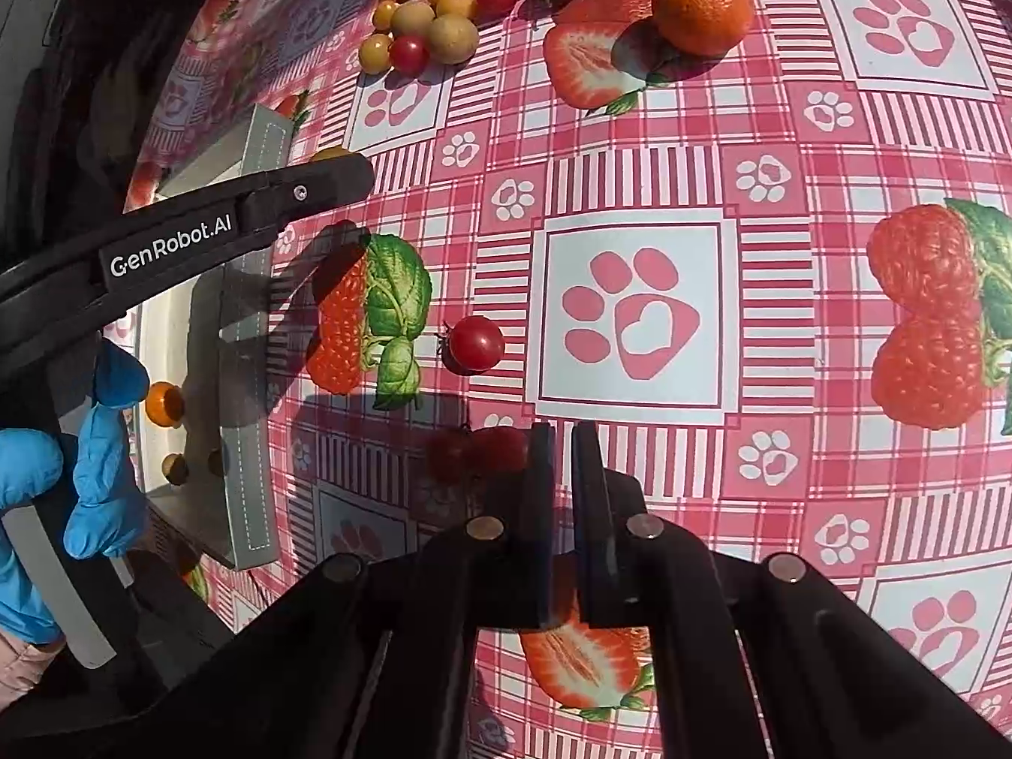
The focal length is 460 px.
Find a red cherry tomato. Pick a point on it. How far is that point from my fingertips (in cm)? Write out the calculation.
Where the fingertips would meet: pixel (563, 447), depth ≈ 12.9 cm
Red cherry tomato: pixel (477, 341), depth ≈ 16.8 cm
Ahead = object depth - fingertip depth = 16.8 - 12.9 = 3.9 cm
Right of the fingertips ≈ -3.1 cm
Down from the fingertips ≈ -2.9 cm
Total distance = √(ahead² + right² + down²) = √(3.9² + (-3.1)² + (-2.9)²) = 5.8 cm
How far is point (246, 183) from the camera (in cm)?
8.8
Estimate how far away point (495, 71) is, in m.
0.198
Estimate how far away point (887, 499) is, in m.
0.117
